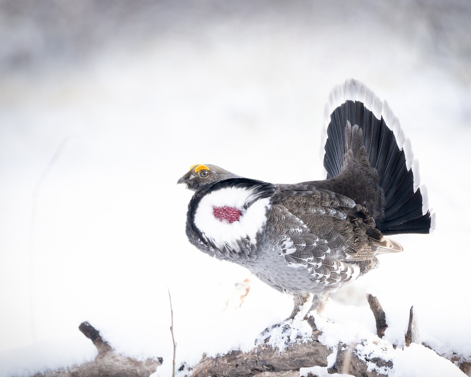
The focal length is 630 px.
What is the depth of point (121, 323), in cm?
101.4
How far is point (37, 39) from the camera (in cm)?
117.8
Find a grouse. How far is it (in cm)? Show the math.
Location: (317, 209)
Endpoints: (210, 254), (415, 160)
Apparent size = √((415 - 210)² + (254 - 160)²) = 226 px
True size ≈ 34.0 cm
Distance from the camera = focal length × true size / apparent size = 630 × 34.0 / 226 = 94.8 cm
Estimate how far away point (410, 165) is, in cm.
102.5
